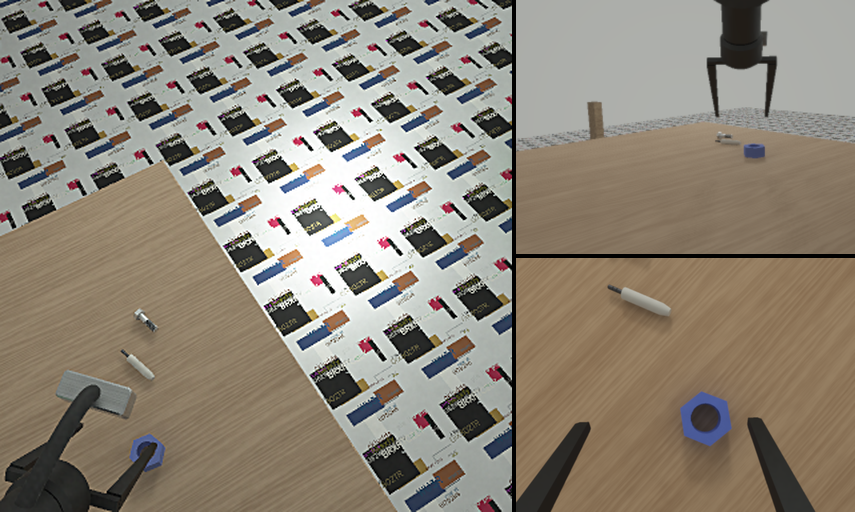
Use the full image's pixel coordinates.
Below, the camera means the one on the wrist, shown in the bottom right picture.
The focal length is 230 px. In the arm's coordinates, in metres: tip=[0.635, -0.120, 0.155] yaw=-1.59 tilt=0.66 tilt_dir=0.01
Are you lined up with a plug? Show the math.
Plug: pixel (642, 301)
Spot straight below the gripper: (678, 419)
Gap right in the image ≈ -0.025 m
Gap up in the image ≈ 0.091 m
Image right, in the arm's axes = (cos(yaw), sin(yaw)) = (cos(-1.59), sin(-1.59)) = (-0.019, -1.000)
Image up, in the arm's axes = (-sin(yaw), cos(yaw)) = (1.000, -0.019)
Move = gap right × image right + gap up × image up = -0.025 × (-0.019, -1.000) + 0.091 × (1.000, -0.019) = (0.091, 0.023) m
Goal = tip + move = (0.635, -0.120) + (0.091, 0.023) = (0.726, -0.097) m
Length of the move = √(0.091² + 0.023²) = 0.094 m
Lined up (within 0.02 m)? 0.094 ≥ 0.02, so no
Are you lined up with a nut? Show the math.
Nut: pixel (722, 419)
Spot straight below the gripper: (678, 419)
Gap right in the image ≈ 0.030 m
Gap up in the image ≈ 0.001 m
Image right, in the arm's axes = (cos(yaw), sin(yaw)) = (cos(-1.59), sin(-1.59)) = (-0.019, -1.000)
Image up, in the arm's axes = (-sin(yaw), cos(yaw)) = (1.000, -0.019)
Move = gap right × image right + gap up × image up = 0.030 × (-0.019, -1.000) + 0.001 × (1.000, -0.019) = (0.000, -0.030) m
Goal = tip + move = (0.635, -0.120) + (0.000, -0.030) = (0.635, -0.150) m
Length of the move = √(0.000² + (-0.030)²) = 0.030 m
Lined up (within 0.02 m)? 0.030 ≥ 0.02, so no
